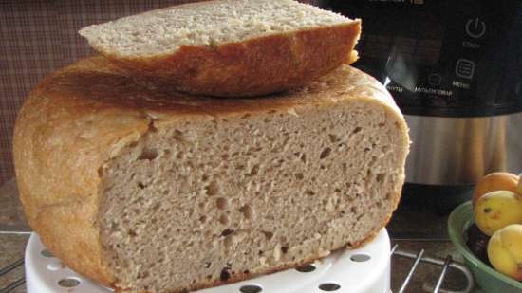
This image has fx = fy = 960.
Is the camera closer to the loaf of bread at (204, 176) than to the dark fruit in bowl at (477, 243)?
Yes.
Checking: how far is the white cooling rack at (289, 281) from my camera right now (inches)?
20.0
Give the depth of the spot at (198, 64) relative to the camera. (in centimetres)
47.2
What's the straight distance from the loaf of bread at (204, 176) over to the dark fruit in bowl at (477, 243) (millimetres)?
194
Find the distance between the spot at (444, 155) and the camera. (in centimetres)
65.2
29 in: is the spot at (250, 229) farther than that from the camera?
No.
